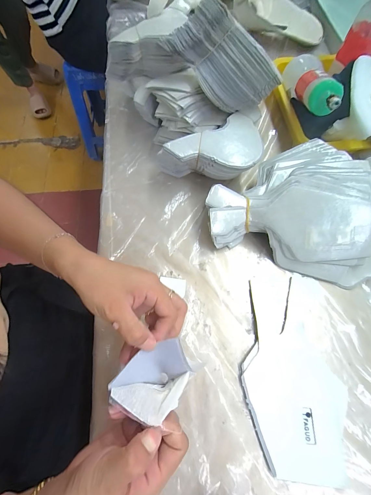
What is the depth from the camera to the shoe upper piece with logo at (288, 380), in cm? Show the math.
Opposite edges: (257, 276), (328, 487)
Real size parallel to the image plane ≈ 28.1 cm
Size in pixels = sqrt((328 - 257)^2 + (487 - 276)^2) = 223 px
Focal length ≈ 230 px
Distance = focal length * real size / size in pixels = 230 * 28.1 / 223 = 29.0 cm
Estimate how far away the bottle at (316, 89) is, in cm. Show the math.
Opposite edges: (290, 58), (336, 109)
Real size parallel to the image plane ≈ 11.9 cm
Size in pixels = sqrt((336 - 290)^2 + (109 - 58)^2) = 69 px
Distance = focal length * real size / size in pixels = 230 * 11.9 / 69 = 39.7 cm
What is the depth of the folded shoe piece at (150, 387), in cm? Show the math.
Opposite edges: (178, 339), (120, 409)
Real size parallel to the image plane ≈ 8.5 cm
Size in pixels = sqrt((178 - 120)^2 + (409 - 339)^2) = 91 px
Distance = focal length * real size / size in pixels = 230 * 8.5 / 91 = 21.5 cm
